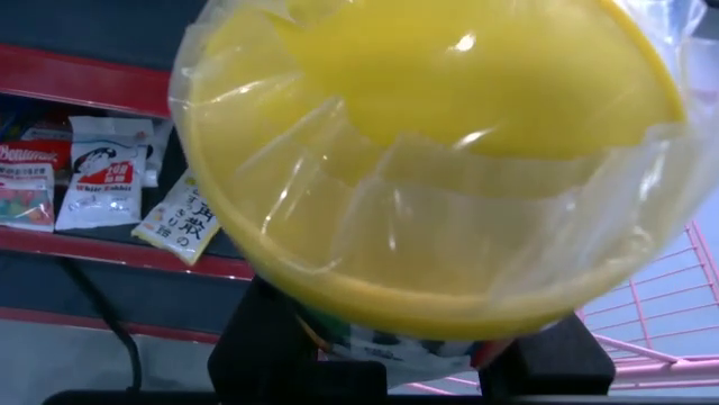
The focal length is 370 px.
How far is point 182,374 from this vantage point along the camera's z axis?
0.98 metres

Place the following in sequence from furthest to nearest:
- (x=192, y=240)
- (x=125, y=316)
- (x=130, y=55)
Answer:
1. (x=125, y=316)
2. (x=192, y=240)
3. (x=130, y=55)

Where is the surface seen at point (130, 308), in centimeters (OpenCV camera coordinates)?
(-59.2, 27.3, 96.7)

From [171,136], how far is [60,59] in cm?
47.8

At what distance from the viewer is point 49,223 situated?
0.65 metres

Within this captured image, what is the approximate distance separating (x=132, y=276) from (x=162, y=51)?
34.69 inches

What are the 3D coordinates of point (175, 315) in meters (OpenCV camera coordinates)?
(-0.478, 0.293, 0.973)

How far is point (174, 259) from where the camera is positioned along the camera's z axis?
654 millimetres

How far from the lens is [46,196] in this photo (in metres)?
0.65

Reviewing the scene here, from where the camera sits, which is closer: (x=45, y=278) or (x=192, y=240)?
(x=192, y=240)

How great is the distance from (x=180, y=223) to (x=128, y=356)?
0.58m

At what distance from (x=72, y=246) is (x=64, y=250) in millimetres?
19

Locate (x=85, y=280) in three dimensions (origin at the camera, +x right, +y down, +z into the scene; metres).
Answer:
(-0.716, 0.201, 0.977)

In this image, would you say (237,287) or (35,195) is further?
(237,287)

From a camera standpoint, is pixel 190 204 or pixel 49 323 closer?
pixel 190 204

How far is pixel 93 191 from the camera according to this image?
25.97 inches

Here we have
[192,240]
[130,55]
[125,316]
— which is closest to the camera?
[130,55]

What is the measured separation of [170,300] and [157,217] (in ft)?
1.41

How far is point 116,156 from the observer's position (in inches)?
26.99

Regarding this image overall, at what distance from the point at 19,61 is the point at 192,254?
0.39 m

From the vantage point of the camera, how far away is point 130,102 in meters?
0.33

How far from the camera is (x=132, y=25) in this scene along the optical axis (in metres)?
0.33

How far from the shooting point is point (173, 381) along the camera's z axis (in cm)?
97.8
